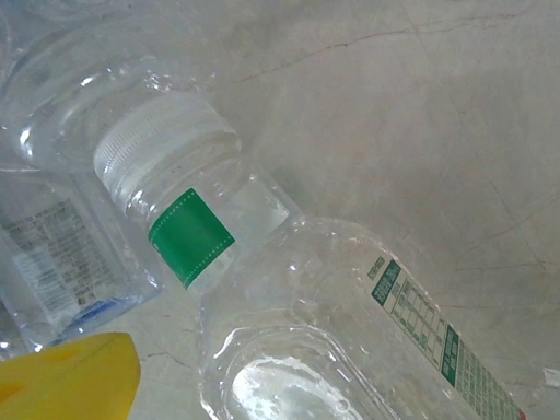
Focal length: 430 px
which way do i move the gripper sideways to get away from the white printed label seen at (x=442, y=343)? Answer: left
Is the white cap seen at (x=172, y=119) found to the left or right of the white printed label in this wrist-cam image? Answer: left
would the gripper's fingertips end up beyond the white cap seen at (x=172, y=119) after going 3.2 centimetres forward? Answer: no
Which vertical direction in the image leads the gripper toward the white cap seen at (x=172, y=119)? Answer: up
